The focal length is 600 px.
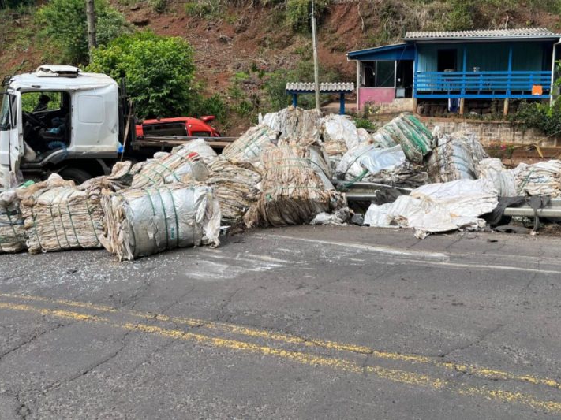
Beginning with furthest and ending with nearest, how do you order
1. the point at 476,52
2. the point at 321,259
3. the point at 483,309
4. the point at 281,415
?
the point at 476,52
the point at 321,259
the point at 483,309
the point at 281,415

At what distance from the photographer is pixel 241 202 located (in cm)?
905

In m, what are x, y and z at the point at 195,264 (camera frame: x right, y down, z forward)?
(-1.02, 0.65, 7.17)

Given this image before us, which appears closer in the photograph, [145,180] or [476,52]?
[145,180]

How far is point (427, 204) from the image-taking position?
894cm

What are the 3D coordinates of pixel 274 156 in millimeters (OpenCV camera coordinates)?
(-99, -842, 9400)

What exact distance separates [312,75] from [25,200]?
23.0 metres

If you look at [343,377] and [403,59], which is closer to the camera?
[343,377]

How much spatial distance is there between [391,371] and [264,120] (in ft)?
27.7

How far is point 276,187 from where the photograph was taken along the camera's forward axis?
29.5 feet

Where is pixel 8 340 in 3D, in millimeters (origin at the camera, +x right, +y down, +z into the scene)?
(-2328, 1120, 5148)

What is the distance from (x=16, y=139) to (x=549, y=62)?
23224mm

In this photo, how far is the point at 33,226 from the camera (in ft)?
27.0

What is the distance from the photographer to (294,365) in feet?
14.5

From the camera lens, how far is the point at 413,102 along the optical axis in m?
26.3

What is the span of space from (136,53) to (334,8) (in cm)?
1504

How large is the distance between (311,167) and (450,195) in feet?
7.11

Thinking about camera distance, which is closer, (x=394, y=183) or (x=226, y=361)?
(x=226, y=361)

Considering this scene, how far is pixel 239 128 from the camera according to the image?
87.0ft

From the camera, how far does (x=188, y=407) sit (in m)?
3.92

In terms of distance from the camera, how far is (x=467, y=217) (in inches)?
338

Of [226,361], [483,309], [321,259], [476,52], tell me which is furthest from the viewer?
[476,52]

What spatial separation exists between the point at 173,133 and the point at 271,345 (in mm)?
13535
